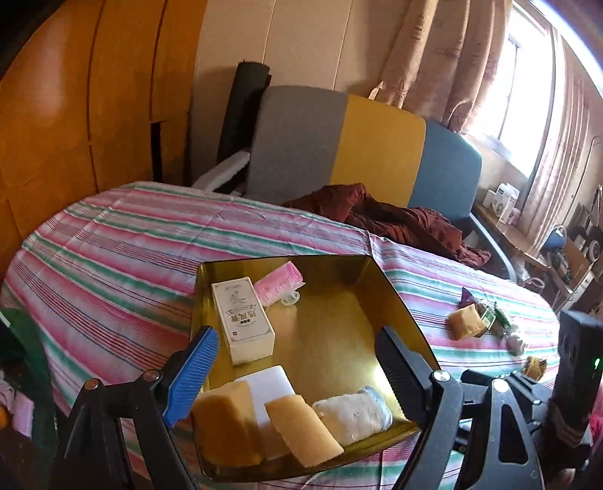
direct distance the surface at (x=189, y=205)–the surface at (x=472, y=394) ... 601 mm
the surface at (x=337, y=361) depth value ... 282 mm
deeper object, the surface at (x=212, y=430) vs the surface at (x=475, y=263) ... the surface at (x=475, y=263)
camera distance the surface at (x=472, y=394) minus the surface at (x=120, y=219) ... -381 mm
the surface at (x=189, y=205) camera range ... 519 mm
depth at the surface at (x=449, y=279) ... 468 mm
